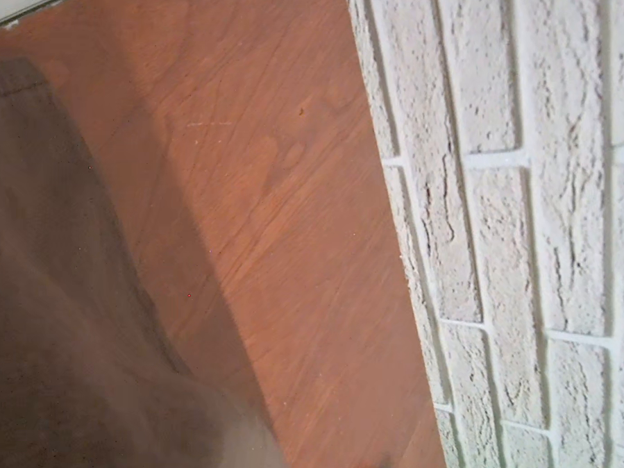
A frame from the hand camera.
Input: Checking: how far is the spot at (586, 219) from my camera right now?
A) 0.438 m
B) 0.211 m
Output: A) 0.438 m
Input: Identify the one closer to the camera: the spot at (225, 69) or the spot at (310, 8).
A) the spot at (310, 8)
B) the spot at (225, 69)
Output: B) the spot at (225, 69)
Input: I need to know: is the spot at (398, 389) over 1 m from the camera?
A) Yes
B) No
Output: B) No
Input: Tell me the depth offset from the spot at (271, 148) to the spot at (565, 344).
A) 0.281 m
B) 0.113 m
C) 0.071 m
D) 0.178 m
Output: D) 0.178 m
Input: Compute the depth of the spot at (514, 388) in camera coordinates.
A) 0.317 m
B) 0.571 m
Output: B) 0.571 m
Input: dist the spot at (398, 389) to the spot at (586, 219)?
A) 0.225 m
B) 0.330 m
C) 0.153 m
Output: A) 0.225 m
